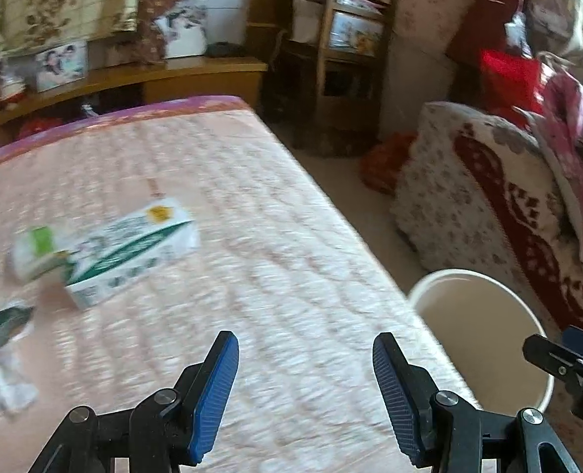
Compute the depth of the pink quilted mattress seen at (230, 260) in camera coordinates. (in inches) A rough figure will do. That's 11 inches.
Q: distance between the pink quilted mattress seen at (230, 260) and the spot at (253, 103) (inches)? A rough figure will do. Just about 50 inches.
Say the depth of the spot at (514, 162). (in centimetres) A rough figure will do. Depth: 55 centimetres.
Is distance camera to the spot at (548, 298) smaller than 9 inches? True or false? false
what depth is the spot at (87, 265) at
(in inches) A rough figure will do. Maybe 8 inches.
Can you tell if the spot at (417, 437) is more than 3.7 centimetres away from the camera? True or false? true
